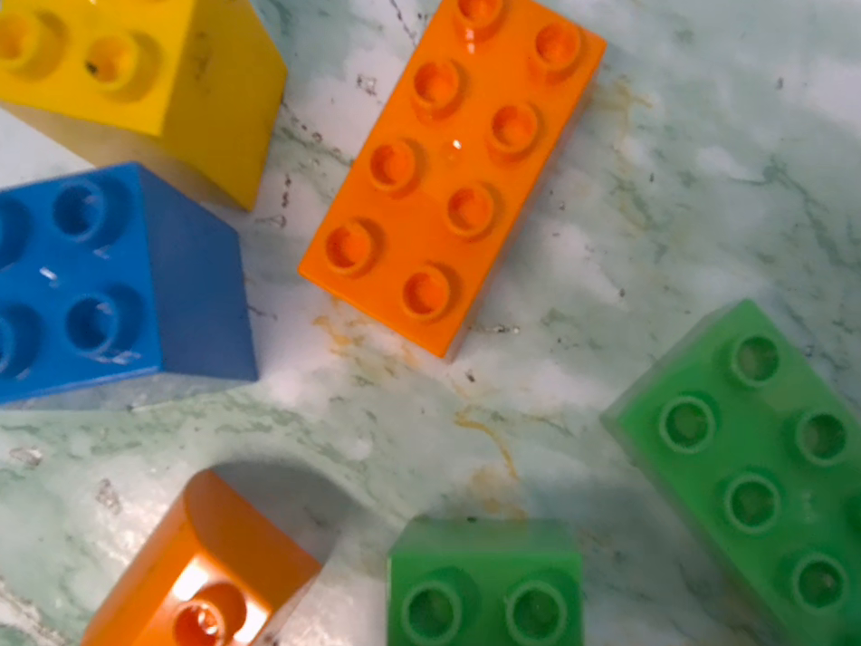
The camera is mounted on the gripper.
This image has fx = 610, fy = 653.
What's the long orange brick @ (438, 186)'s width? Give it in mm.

Approx. 32 millimetres

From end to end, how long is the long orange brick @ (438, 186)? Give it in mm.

Approx. 63 millimetres

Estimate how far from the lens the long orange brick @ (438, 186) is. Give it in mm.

Approx. 113 millimetres

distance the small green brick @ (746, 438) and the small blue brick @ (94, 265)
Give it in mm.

Approx. 112 millimetres

